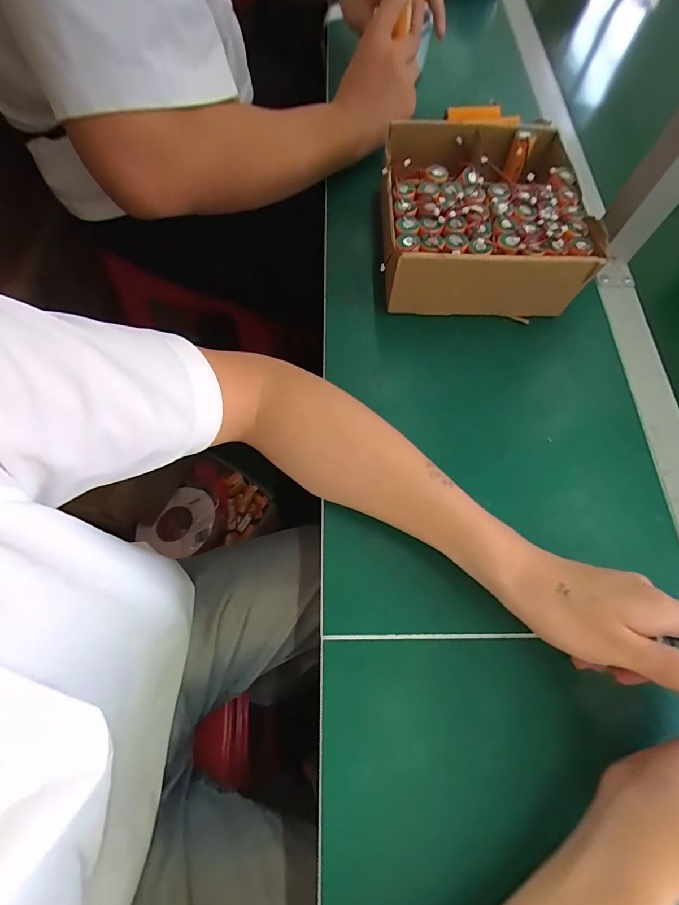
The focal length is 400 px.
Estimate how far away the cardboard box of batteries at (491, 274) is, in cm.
41.5
